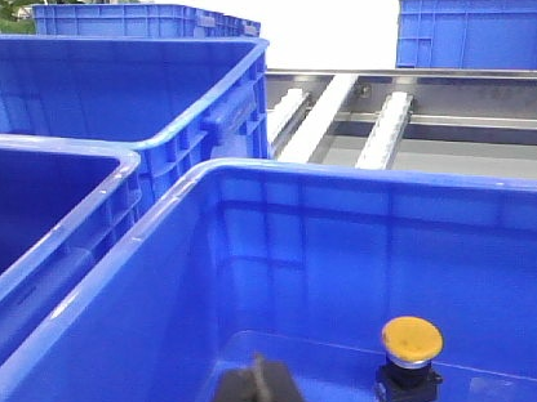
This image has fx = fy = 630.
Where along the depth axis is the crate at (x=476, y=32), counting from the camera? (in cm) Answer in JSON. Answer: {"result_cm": 114.9}
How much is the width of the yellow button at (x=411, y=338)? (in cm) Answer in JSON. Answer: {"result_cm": 3.7}
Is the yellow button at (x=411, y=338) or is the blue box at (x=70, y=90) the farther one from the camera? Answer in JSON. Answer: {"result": "blue box"}
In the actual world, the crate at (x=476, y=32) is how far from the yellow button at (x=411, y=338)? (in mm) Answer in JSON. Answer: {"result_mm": 920}
